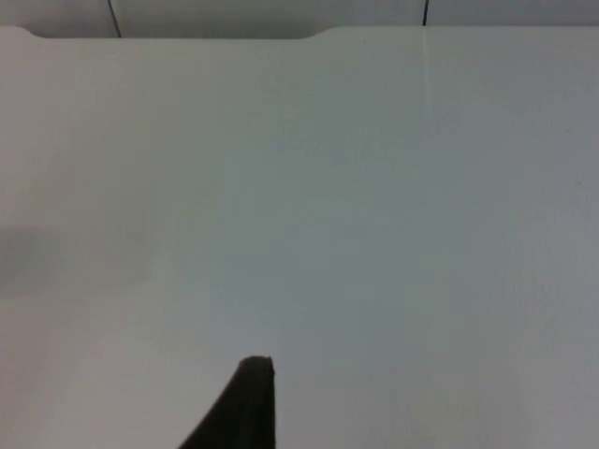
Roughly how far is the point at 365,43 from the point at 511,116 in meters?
0.206

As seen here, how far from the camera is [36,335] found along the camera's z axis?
45.1 cm

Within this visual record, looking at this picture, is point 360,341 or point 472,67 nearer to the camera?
point 360,341

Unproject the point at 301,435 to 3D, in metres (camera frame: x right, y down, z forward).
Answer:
(0.002, 0.132, 0.388)

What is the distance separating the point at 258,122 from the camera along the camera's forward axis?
61.1 cm

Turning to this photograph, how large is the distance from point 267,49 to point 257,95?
95 mm

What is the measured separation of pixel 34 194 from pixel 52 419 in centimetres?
24.1

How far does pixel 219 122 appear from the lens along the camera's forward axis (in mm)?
614

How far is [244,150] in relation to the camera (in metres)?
0.582

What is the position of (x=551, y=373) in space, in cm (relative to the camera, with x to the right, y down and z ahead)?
(17.9, 9.4, 40.8)

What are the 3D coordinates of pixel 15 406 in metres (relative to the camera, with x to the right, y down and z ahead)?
(-0.203, 0.119, 0.414)

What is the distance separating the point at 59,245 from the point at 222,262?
0.149 meters

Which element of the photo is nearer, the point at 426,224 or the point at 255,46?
the point at 426,224

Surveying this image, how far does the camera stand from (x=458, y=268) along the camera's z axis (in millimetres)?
472

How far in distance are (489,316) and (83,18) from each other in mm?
629

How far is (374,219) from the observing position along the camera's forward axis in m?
0.512

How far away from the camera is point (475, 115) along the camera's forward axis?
599 millimetres

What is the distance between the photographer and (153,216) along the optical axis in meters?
0.527

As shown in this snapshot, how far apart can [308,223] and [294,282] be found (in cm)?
6.7

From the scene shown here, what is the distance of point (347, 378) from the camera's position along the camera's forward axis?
0.413m

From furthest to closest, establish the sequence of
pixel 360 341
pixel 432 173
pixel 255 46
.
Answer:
pixel 255 46 → pixel 432 173 → pixel 360 341

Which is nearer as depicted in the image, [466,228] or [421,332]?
[421,332]

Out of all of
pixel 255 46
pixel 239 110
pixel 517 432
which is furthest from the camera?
pixel 255 46
